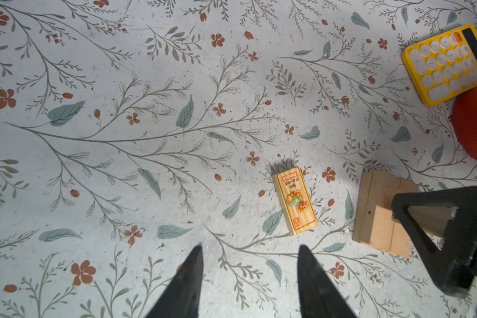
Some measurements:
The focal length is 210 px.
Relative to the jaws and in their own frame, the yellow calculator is 29.2 cm right, 4.0 cm up and 25.3 cm forward.
